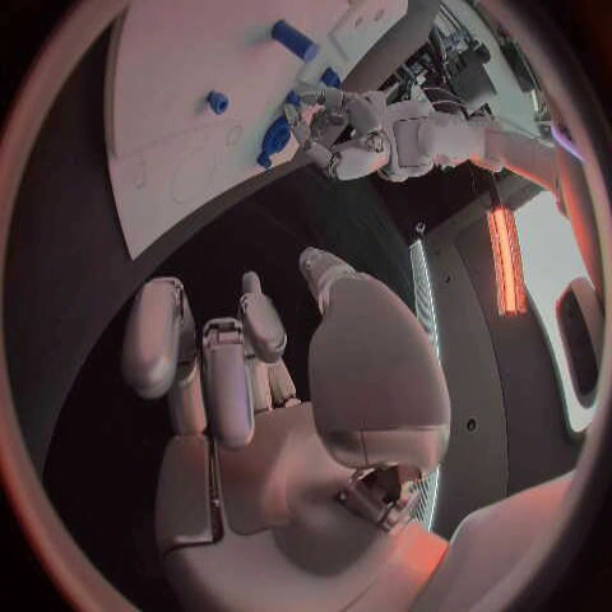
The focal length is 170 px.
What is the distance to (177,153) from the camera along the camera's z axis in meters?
0.110

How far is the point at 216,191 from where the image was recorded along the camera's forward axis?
217 millimetres

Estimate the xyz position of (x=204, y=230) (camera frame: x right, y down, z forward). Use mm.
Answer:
(-176, -109, 271)

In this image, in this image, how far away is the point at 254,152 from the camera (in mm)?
225

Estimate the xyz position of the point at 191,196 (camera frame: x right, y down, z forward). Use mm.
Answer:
(-139, -109, 175)

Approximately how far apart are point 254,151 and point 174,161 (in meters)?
0.146

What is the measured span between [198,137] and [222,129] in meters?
0.032

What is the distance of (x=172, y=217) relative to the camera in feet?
0.542

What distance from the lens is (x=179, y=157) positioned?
0.114m

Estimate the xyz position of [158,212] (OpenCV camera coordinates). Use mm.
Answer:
(-154, -80, 136)

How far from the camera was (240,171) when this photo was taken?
0.233 metres

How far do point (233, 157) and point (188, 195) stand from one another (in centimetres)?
7.6

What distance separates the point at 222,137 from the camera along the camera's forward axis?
145mm

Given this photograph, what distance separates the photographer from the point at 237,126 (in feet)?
0.495

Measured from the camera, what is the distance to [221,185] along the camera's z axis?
216 millimetres
